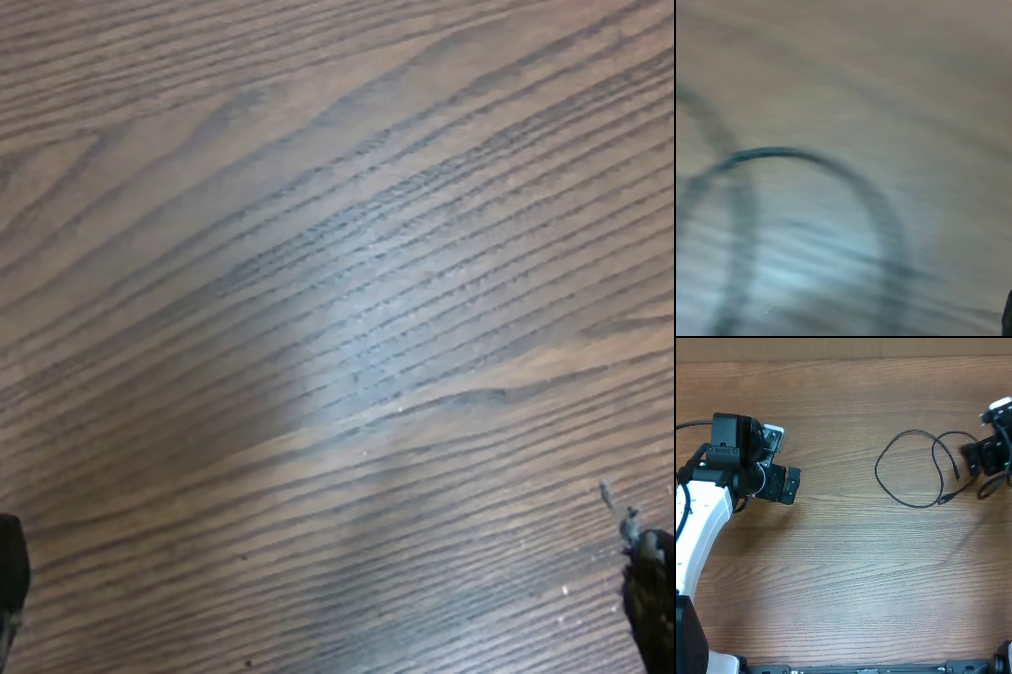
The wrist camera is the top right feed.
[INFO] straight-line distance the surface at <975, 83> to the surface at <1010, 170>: 6 cm
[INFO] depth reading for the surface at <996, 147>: 22 cm
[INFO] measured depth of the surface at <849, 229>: 19 cm
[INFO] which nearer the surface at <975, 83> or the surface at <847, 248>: the surface at <847, 248>
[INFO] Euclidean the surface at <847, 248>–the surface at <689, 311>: 8 cm
